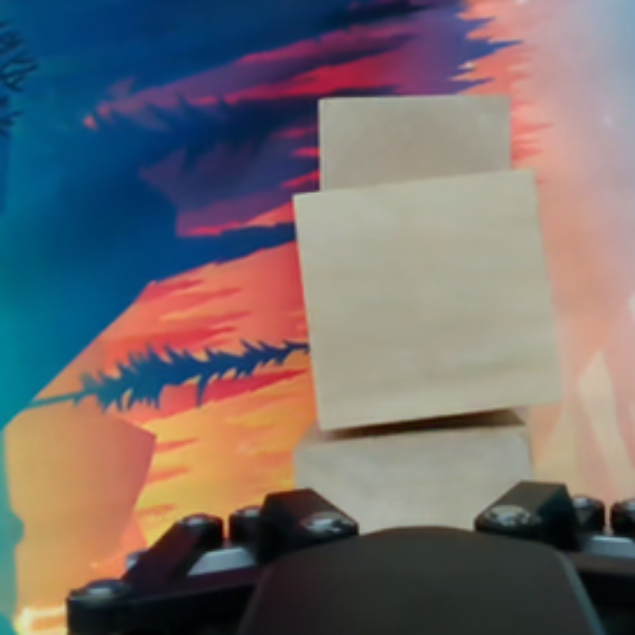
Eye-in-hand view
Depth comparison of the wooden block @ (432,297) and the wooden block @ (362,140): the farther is the wooden block @ (362,140).
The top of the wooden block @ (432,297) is 12 cm above the table.
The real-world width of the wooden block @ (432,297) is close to 6 cm.
